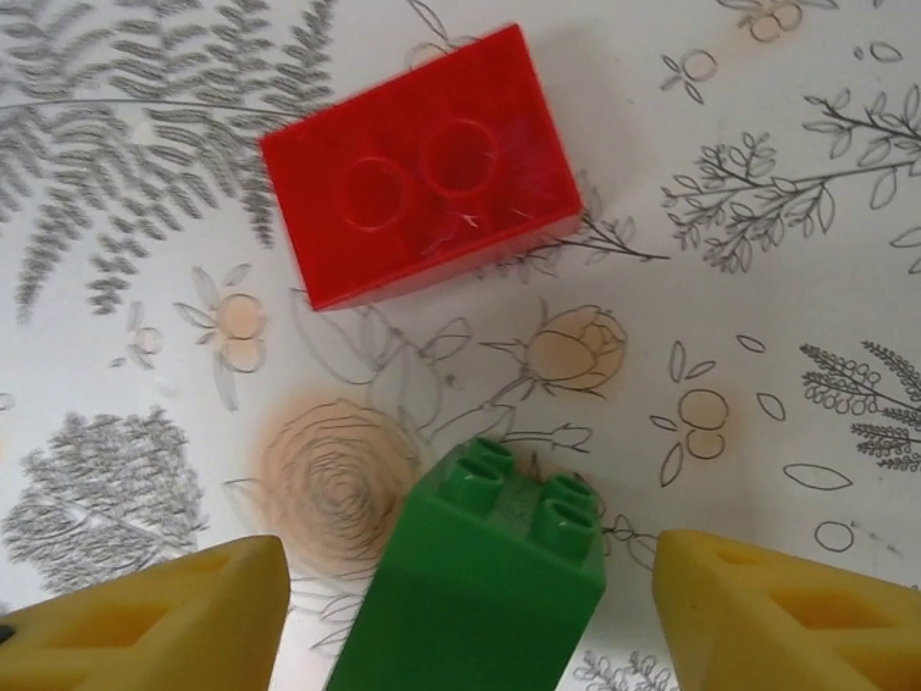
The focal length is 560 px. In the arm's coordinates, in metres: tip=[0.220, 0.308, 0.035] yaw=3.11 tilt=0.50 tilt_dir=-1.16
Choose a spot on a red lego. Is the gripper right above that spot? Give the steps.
Red lego: at (433, 176)
Where the gripper would land: (471, 559)
Gap right in the picture ≈ -0.005 m
Gap up in the picture ≈ 0.064 m
Picture right, in the arm's axes = (cos(yaw), sin(yaw)) = (cos(3.11), sin(3.11)) = (-1.000, 0.032)
Picture up, in the arm's axes = (-sin(yaw), cos(yaw)) = (-0.032, -1.000)
Move = gap right · picture right + gap up · picture up = -0.005 · (-1.000, 0.032) + 0.064 · (-0.032, -1.000) = (0.003, -0.064) m
Target = tip + move = (0.220, 0.308) + (0.003, -0.064) = (0.223, 0.244) m
Length of the move = √(0.003² + (-0.064)²) = 0.064 m
Lined up (within 0.02 m)? 0.064 ≥ 0.02, so no
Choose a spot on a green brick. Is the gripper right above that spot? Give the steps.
Green brick: at (484, 593)
Where the gripper would land: (471, 559)
Gap right in the picture ≈ 0.004 m
Gap up in the picture ≈ 0.000 m
Picture right, in the arm's axes = (cos(yaw), sin(yaw)) = (cos(3.11), sin(3.11)) = (-1.000, 0.032)
Picture up, in the arm's axes = (-sin(yaw), cos(yaw)) = (-0.032, -1.000)
Move = gap right · picture right + gap up · picture up = 0.004 · (-1.000, 0.032) + 0.000 · (-0.032, -1.000) = (-0.004, 0.000) m
Target = tip + move = (0.220, 0.308) + (-0.004, 0.000) = (0.216, 0.308) m
Length of the move = √((-0.004)² + 0.000²) = 0.004 m
Lined up (within 0.02 m)? 0.004 < 0.02, so yes
